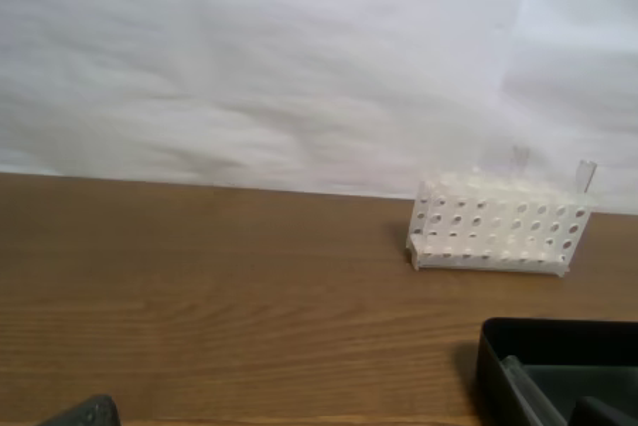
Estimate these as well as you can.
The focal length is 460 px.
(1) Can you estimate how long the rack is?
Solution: 189 millimeters
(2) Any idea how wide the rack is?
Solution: 98 millimeters
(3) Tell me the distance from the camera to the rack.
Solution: 485 millimeters
